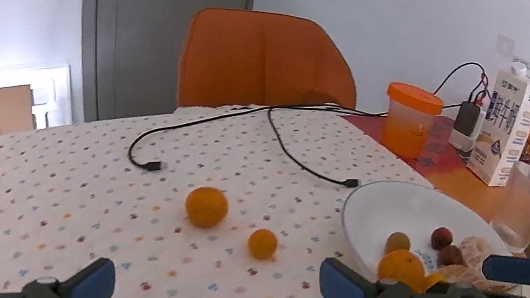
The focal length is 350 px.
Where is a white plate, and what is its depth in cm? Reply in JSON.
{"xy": [381, 208], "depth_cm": 33.9}
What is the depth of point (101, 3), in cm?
139.1
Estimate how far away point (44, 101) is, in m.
1.50
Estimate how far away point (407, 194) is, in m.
0.35
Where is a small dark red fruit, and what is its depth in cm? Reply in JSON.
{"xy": [441, 240], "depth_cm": 30.1}
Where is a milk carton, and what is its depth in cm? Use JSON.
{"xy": [502, 154], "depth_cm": 43.8}
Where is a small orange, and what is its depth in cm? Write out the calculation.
Pixel: (206, 204)
Edges: (186, 213), (226, 199)
Size in pixels = √((226 - 186)² + (213 - 199)²) = 42 px
Actual size ≈ 3.8 cm
Distance from the camera = focal length · actual size / size in pixels = 350 · 3.8 / 42 = 31.7 cm
